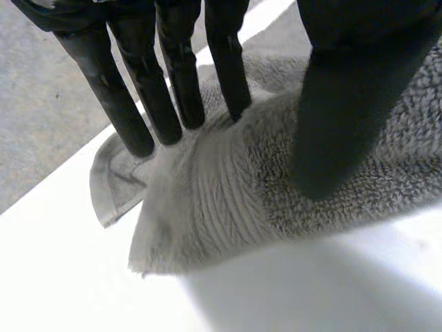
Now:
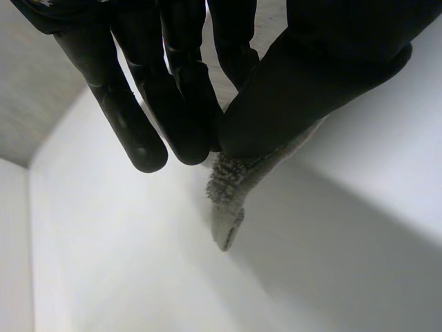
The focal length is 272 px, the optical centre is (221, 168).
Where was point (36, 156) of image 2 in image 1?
out of view
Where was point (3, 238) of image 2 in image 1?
out of view
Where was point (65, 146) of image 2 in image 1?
out of view
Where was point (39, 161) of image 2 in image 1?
out of view
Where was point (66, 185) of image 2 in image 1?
out of view
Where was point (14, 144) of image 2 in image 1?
out of view
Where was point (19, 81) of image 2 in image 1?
out of view
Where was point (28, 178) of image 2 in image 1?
out of view
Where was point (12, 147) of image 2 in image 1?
out of view
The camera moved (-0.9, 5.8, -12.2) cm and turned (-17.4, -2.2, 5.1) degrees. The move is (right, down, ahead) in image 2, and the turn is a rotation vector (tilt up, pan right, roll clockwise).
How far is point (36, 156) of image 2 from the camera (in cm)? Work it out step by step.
Match in image 1: out of view, so can't triangulate
Depth by eye ≈ 64.5 cm
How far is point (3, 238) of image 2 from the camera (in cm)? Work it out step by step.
Match in image 1: out of view, so can't triangulate
Depth by eye ≈ 45.1 cm
